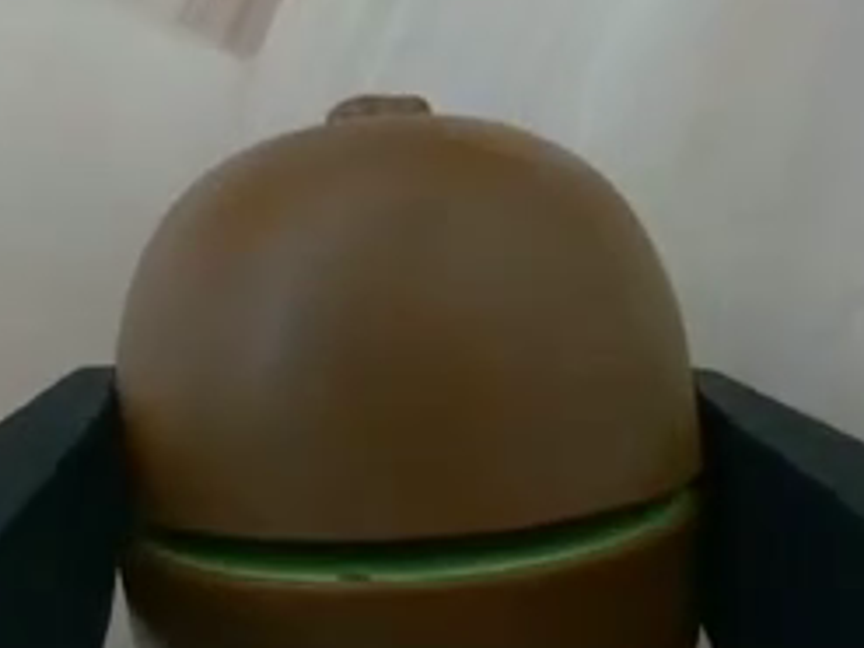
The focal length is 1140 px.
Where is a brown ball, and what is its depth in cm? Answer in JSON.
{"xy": [407, 366], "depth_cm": 9.1}
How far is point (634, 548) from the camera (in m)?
0.092
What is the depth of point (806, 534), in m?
0.080
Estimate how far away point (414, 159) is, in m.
0.099
